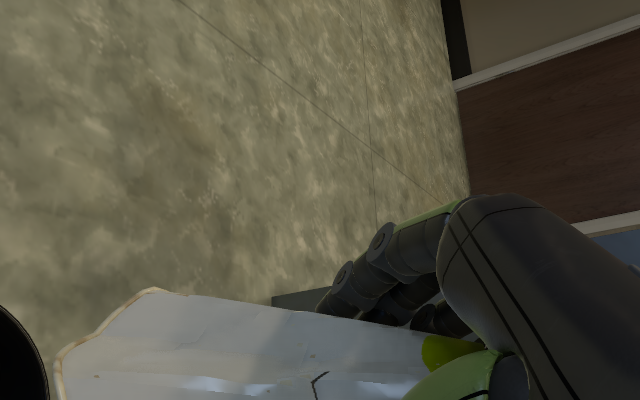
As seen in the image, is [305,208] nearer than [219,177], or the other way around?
[219,177]

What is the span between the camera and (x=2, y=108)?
71.0 cm

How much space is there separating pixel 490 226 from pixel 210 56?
106.5 centimetres

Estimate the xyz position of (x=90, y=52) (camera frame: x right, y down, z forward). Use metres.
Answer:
(-0.360, -0.231, 0.853)

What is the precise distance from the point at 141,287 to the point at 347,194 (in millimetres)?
746

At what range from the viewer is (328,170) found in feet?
4.640

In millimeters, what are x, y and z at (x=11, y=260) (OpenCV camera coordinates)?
(-382, 75, 673)

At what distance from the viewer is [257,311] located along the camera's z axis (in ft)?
0.642

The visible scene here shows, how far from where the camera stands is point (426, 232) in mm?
153

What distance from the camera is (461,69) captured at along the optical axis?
270.6 centimetres

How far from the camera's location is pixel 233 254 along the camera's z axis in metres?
1.023

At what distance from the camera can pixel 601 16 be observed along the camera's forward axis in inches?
94.57

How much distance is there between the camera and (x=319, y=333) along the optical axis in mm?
181

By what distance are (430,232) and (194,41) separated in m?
1.019

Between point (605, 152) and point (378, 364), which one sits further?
point (605, 152)

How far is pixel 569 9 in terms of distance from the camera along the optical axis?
2.496m

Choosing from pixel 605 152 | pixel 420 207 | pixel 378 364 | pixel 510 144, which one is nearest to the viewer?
pixel 378 364

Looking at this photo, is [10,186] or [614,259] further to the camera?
[10,186]

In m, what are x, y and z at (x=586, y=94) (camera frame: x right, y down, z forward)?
(1.146, -0.454, 2.337)

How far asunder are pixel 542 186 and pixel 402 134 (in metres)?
0.781

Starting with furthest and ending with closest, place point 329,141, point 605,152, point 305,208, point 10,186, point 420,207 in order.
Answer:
point 605,152 → point 420,207 → point 329,141 → point 305,208 → point 10,186

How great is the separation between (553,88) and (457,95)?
44.9cm

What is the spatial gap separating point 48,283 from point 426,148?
1.647 m
